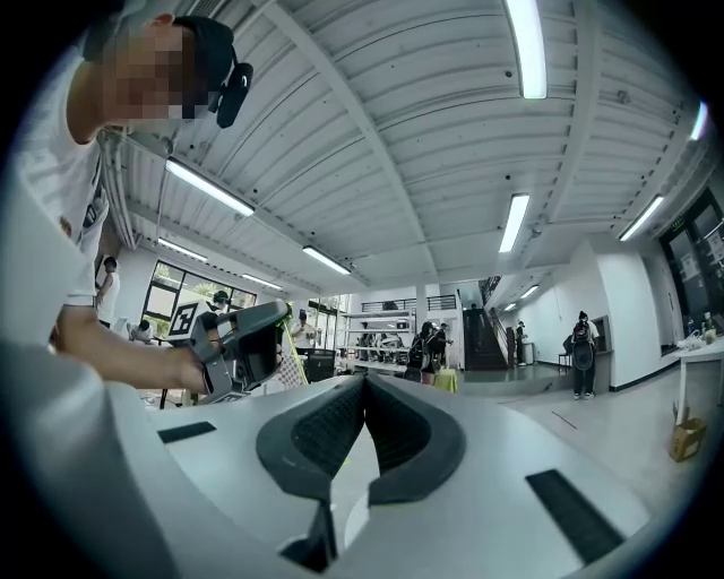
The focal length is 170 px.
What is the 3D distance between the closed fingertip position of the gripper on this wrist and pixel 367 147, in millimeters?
2007

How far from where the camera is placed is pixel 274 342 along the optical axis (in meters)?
0.24

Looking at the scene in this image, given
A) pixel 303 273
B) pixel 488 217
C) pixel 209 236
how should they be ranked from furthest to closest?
pixel 303 273
pixel 209 236
pixel 488 217

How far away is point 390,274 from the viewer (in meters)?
4.37

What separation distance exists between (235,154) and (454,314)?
321.95 inches

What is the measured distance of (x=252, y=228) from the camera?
267.7 centimetres

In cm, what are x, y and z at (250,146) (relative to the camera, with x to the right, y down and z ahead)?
(-124.1, -155.8, 131.5)

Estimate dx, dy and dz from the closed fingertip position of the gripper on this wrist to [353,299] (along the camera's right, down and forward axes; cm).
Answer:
(-39.9, 28.6, 596.2)

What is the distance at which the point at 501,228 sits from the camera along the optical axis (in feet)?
7.42

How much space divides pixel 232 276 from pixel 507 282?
27.514 feet

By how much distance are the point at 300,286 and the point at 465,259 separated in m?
4.42

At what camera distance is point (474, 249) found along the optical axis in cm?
296.3

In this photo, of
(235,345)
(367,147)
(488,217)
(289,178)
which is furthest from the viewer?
(488,217)

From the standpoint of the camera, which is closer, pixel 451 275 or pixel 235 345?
pixel 235 345

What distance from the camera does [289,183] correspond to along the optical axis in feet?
6.11

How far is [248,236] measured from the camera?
2.90 meters

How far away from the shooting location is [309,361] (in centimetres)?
273.4

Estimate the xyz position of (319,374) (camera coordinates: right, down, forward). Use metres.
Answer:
(-0.794, 1.498, 2.761)

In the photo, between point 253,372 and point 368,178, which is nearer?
point 253,372

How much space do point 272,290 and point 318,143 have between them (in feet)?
16.38

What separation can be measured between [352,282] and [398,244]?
216.4 cm

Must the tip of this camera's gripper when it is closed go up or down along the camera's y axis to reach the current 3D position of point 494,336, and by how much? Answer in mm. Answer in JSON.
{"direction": "down", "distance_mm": 1735}

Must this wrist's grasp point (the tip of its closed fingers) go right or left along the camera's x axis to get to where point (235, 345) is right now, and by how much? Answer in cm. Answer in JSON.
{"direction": "left", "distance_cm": 17.2}

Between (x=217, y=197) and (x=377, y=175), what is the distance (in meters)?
1.95

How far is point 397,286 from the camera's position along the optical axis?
4451mm

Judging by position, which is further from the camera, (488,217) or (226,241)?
(226,241)

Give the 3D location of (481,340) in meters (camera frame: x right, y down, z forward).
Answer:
(4.275, 1.885, 5.419)
